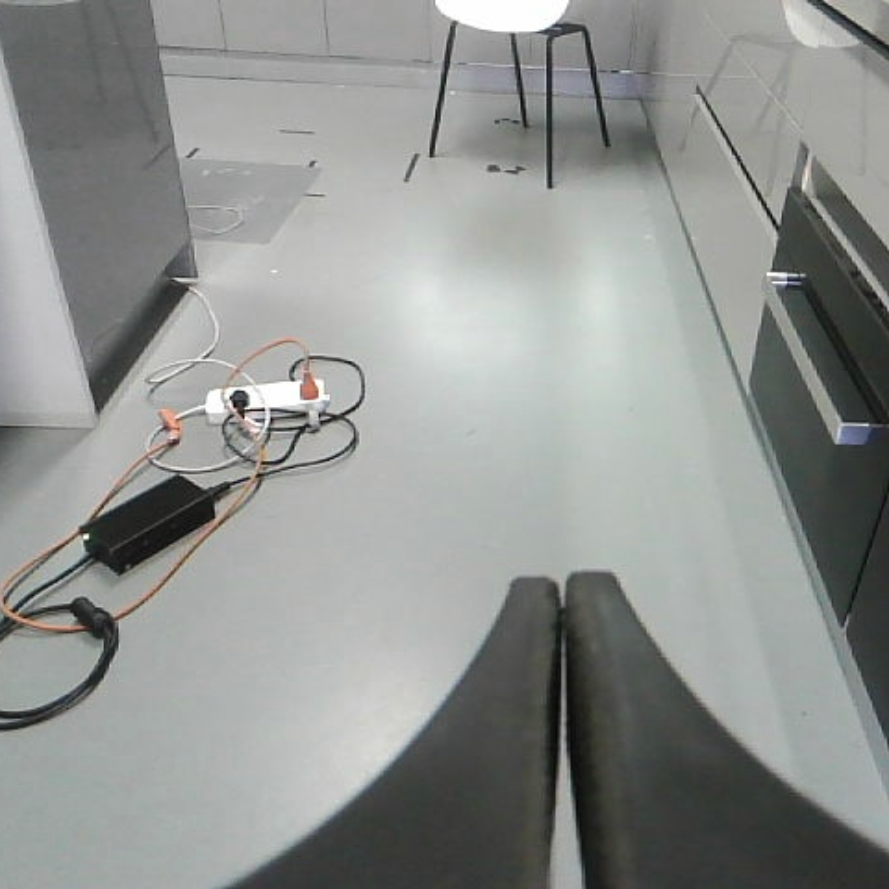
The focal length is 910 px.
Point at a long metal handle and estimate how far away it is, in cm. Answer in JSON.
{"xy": [810, 363], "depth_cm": 123.9}
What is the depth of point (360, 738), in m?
1.16
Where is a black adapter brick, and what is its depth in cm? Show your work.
Pixel: (152, 521)
Endpoints: (134, 496), (162, 547)
Span in the image = sqrt((162 - 134)**2 + (547 - 496)**2) = 58 px
Real span ~ 9.5 cm
Depth = focal length * real span / span in the image = 910 * 9.5 / 58 = 149.1 cm
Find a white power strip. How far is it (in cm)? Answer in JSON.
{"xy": [258, 397], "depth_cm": 172.4}
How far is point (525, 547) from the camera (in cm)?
147.2
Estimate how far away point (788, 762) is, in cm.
116.5
